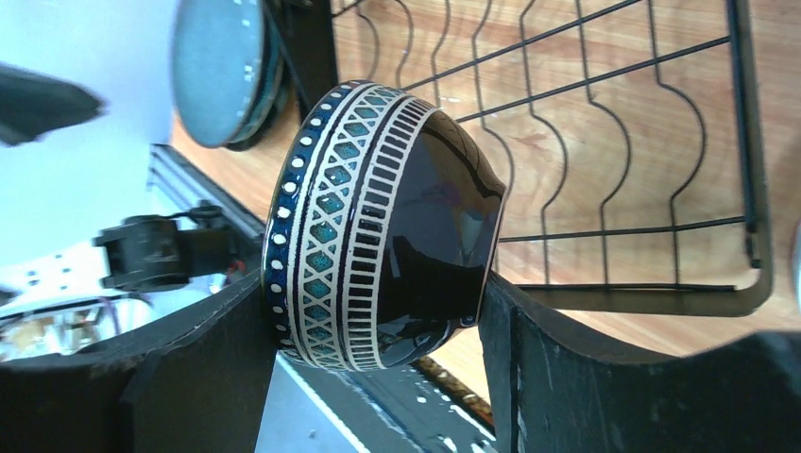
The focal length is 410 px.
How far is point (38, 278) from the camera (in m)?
0.419
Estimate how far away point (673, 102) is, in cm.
22.0
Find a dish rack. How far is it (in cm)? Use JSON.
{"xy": [596, 92], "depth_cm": 24.7}
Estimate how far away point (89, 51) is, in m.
0.592
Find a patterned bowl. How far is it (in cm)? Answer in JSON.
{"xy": [384, 219], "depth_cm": 10.8}
